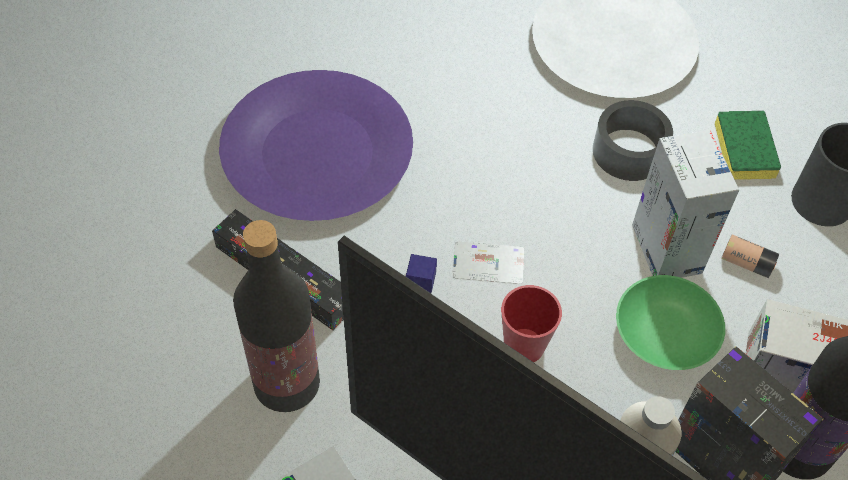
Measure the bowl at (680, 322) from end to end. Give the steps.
Physical size ≈ 12.5 cm
Edge pixels: (617, 322), (724, 322)
Size in pixels = 724 − 617 = 107 px
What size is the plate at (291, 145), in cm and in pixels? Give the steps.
Physical size ≈ 25.0 cm
Edge pixels: (219, 145), (412, 145)
Size in pixels = 412 − 219 = 193 px
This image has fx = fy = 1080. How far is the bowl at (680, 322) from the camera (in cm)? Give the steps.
Depth = focal length × physical size ÷ size in pixels = 1080 × 12.5 ÷ 107 = 126.2 cm
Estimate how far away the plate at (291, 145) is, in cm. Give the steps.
Depth = focal length × physical size ÷ size in pixels = 1080 × 25.0 ÷ 193 = 139.9 cm
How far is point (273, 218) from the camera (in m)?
1.37
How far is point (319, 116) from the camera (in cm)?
145.6
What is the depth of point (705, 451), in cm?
114.8
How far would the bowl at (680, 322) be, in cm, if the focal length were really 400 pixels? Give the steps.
Depth = focal length × physical size ÷ size in pixels = 400 × 12.5 ÷ 107 = 46.7 cm
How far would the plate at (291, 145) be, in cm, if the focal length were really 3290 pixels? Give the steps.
Depth = focal length × physical size ÷ size in pixels = 3290 × 25.0 ÷ 193 = 426.2 cm
